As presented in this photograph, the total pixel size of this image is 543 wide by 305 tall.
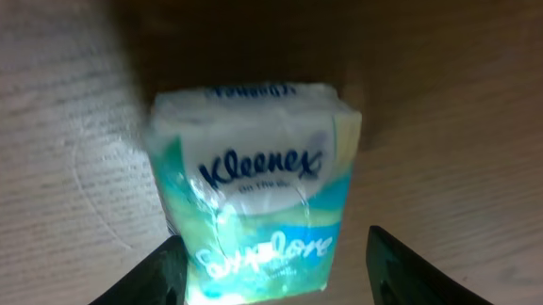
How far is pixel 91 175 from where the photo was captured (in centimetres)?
9.8

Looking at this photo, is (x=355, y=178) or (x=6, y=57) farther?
(x=355, y=178)

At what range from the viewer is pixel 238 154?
2.92 inches

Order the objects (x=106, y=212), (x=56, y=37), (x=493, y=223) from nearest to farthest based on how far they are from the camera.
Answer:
(x=56, y=37)
(x=106, y=212)
(x=493, y=223)

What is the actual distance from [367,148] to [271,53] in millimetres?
53

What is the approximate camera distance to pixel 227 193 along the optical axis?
0.254 ft

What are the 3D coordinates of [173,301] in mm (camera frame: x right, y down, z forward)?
(-27, 41, 84)

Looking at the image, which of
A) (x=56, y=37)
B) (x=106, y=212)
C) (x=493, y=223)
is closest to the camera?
(x=56, y=37)

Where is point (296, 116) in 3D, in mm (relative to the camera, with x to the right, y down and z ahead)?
(6, -9, 76)

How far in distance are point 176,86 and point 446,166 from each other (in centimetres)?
11.5

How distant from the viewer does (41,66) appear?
0.252ft

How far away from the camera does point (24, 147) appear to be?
0.288 feet

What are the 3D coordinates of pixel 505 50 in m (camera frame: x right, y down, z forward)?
(0.081, -0.035, 0.105)

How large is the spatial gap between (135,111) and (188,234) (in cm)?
3.9

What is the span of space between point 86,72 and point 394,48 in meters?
0.090

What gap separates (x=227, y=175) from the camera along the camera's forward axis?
0.075 m

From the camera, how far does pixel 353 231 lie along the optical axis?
0.144 m

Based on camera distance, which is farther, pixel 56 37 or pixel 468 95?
pixel 468 95

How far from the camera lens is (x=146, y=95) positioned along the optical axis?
0.286 feet

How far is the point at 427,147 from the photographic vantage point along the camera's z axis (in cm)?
12.3

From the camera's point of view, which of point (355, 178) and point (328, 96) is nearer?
point (328, 96)

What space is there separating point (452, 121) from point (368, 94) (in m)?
0.041

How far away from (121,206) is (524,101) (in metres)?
0.158
